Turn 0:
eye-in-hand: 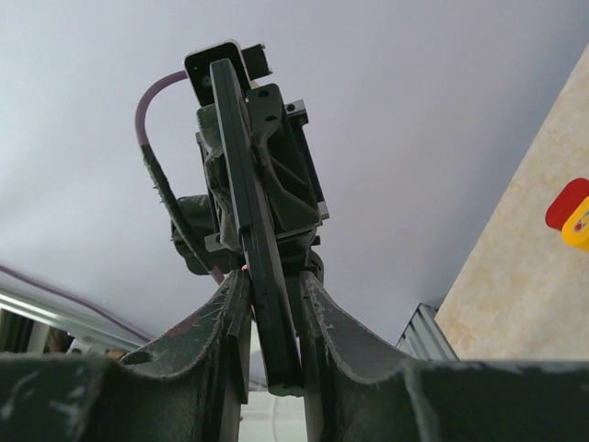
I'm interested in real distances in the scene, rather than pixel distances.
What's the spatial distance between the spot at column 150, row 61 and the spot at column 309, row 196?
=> 531 mm
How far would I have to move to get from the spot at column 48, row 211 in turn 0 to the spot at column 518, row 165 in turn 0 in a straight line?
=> 840 mm
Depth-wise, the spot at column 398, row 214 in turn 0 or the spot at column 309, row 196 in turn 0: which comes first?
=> the spot at column 309, row 196 in turn 0
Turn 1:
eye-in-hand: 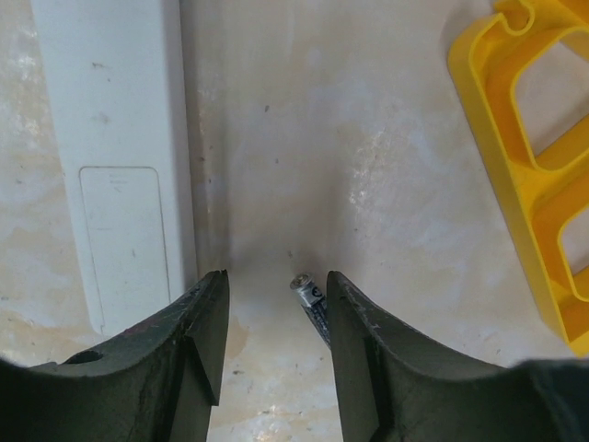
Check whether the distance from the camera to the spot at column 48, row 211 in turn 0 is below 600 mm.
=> no
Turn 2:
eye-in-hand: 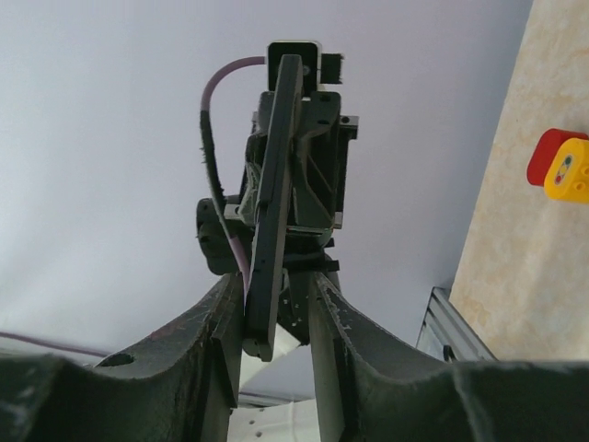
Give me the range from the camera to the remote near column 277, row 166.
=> 168 mm
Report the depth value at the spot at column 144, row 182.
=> 696 mm
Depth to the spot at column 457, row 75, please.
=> 643 mm
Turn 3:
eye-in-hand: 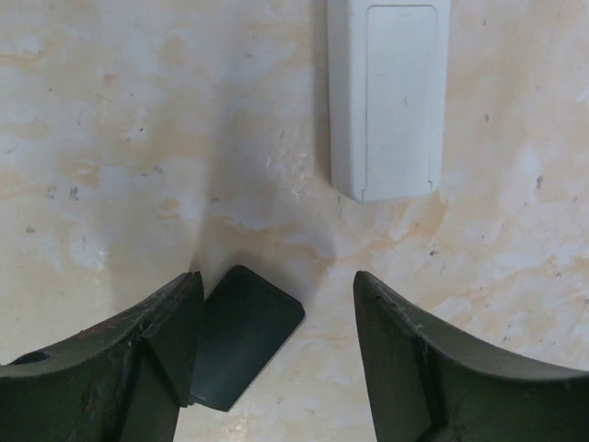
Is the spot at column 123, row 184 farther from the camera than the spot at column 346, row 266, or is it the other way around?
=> the spot at column 346, row 266
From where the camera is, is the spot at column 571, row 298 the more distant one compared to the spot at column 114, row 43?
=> yes
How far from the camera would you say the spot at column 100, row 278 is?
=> 141 mm
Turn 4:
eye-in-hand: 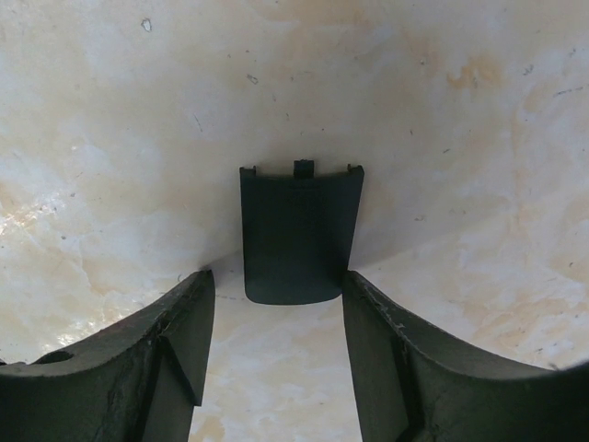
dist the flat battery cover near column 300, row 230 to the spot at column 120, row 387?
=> 80 mm
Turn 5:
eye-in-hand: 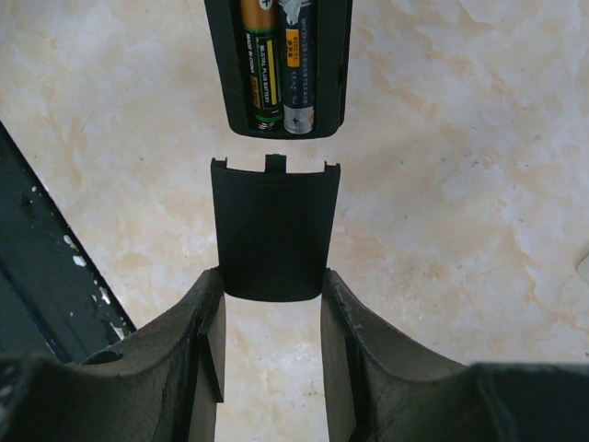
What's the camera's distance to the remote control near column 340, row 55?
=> 106 mm
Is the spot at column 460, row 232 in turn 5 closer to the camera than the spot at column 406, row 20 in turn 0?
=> yes
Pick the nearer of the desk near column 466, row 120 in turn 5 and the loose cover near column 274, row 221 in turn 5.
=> the loose cover
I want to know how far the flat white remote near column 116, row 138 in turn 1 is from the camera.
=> 114 mm
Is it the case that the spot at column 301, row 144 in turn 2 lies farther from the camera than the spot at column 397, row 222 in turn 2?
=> no
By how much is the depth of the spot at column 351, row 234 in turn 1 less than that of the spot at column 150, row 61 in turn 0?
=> 492 mm
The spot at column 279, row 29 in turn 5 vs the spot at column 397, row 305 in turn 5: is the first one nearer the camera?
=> yes
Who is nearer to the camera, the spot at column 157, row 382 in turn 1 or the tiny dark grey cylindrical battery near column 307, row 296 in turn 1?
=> the spot at column 157, row 382 in turn 1
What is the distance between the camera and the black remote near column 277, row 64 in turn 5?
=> 109 mm
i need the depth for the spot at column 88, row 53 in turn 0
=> 640 mm
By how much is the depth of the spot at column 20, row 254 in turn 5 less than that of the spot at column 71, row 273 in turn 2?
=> 446 mm
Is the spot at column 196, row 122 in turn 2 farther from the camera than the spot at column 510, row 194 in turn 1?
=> yes
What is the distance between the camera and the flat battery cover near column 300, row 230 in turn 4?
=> 134 mm
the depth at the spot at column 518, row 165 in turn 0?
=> 680 mm
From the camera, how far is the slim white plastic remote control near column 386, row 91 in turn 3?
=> 128 mm
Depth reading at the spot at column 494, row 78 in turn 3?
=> 162 mm
